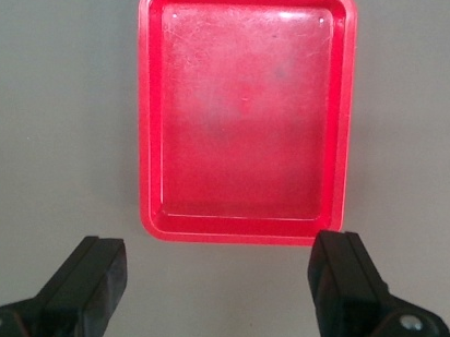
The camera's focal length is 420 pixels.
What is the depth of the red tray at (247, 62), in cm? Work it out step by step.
True span ~ 26.3 cm
Edge pixels: (139, 110), (348, 116)
Apparent span = sqrt((348 - 139)**2 + (116 - 110)**2) = 209 px
Distance from the camera = focal length * true span / apparent span = 420 * 26.3 / 209 = 52.9 cm
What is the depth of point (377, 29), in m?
0.537
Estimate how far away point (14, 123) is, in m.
0.565
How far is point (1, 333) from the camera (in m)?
0.123
